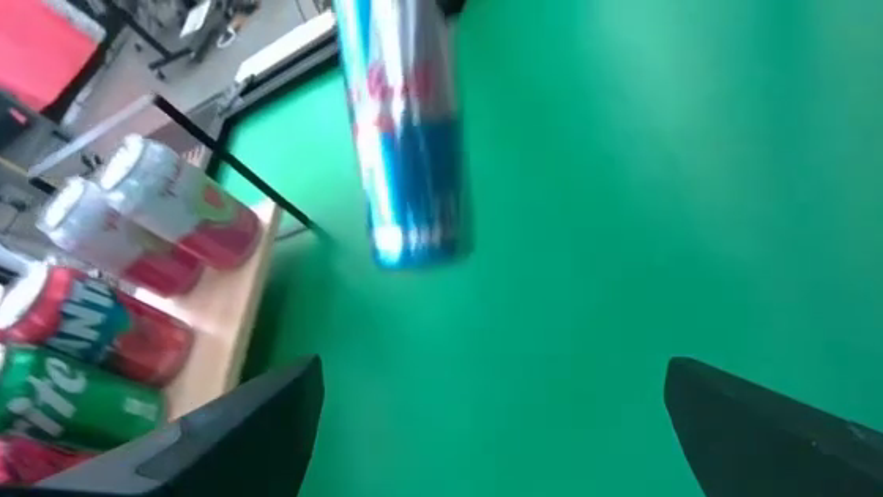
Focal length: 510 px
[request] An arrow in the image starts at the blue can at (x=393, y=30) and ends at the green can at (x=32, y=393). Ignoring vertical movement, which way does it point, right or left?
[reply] left
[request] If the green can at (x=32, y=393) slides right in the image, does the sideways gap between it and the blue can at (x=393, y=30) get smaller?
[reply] yes
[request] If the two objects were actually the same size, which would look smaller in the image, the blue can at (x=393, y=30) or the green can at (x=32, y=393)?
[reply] the green can
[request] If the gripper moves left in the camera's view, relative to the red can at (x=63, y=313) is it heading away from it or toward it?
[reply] toward it
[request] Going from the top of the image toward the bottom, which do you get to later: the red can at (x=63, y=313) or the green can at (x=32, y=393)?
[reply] the green can
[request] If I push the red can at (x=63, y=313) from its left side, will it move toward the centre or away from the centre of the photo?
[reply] toward the centre
